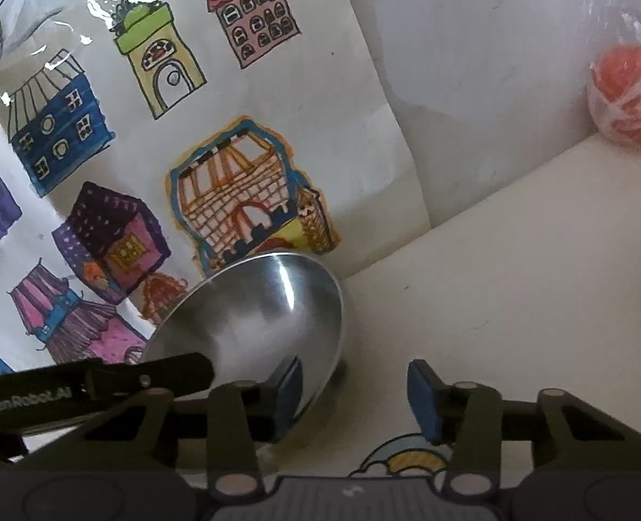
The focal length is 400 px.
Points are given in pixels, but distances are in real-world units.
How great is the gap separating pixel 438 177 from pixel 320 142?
80 mm

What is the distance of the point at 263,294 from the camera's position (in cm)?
20.4

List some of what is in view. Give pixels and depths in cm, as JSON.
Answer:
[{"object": "white wall", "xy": [468, 32], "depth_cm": 19.6}]

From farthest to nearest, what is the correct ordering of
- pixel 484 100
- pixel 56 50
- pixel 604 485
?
pixel 484 100 > pixel 56 50 > pixel 604 485

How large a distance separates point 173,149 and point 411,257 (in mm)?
151

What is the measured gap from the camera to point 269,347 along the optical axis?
0.650 feet

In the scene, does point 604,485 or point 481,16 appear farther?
point 481,16

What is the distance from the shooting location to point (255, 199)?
219 mm

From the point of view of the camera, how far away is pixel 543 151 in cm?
24.4

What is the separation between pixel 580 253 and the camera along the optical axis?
0.180 m

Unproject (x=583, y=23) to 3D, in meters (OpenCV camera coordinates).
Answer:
(0.175, -0.166, 0.193)

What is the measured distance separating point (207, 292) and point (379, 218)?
0.110m

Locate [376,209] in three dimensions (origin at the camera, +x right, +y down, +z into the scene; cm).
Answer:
(3.3, -3.0, 23.5)

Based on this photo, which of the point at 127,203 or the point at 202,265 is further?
the point at 202,265

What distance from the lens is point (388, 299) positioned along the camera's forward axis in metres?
0.224

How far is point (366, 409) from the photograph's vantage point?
17.8 cm

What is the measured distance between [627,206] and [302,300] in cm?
19.6

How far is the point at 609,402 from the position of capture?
0.398ft
